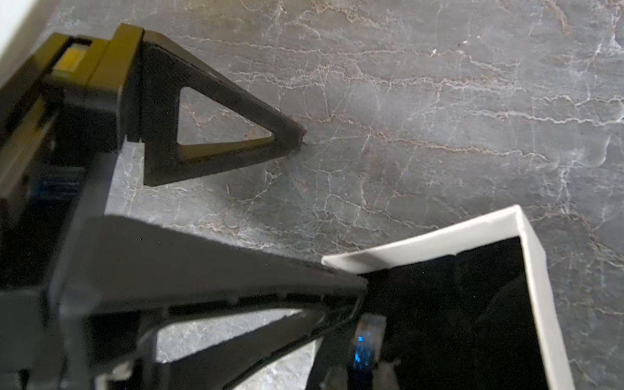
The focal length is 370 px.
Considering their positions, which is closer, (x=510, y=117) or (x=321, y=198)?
(x=510, y=117)

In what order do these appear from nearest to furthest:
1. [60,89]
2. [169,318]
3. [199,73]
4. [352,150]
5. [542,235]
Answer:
[169,318] → [60,89] → [542,235] → [199,73] → [352,150]

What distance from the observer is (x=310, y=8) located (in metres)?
0.22

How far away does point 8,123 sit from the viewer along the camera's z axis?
0.10 metres

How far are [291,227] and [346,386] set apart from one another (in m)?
0.11

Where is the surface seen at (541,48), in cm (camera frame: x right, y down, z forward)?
(10.7, -6.4, 16.2)

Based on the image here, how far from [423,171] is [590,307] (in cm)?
8.3

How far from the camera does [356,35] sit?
0.20m

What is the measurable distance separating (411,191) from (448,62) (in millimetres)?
65

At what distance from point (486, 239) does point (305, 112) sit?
0.396 ft

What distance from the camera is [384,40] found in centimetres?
19.7

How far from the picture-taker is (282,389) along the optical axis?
0.17m

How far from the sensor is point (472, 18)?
17.9 cm

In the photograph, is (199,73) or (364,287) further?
(199,73)

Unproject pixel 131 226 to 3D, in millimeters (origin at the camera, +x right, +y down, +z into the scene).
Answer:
(-37, 6, 83)

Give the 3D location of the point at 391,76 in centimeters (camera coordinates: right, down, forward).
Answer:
(4.2, -5.8, 19.0)

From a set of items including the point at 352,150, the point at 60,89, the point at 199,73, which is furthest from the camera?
the point at 352,150

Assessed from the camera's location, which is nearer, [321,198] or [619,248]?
[619,248]

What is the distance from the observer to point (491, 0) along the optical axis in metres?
0.18

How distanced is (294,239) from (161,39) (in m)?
0.10

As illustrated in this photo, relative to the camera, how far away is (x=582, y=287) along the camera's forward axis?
0.14 m

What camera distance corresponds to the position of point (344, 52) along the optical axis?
0.676ft

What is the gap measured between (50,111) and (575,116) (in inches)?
7.53
